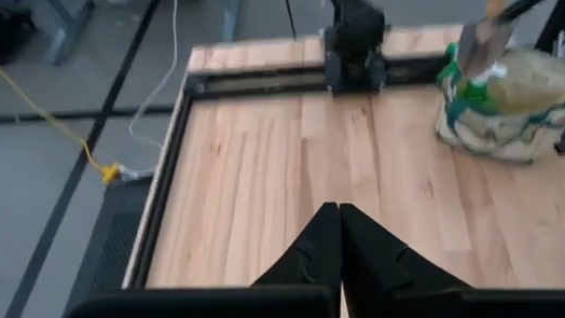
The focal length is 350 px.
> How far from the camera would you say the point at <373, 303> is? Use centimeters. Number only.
6.5
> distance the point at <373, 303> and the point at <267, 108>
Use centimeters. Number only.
69.8
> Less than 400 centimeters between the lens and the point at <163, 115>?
yep
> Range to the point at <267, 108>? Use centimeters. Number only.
74.8
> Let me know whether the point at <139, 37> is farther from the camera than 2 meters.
yep
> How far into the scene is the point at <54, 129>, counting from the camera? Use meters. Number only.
2.099
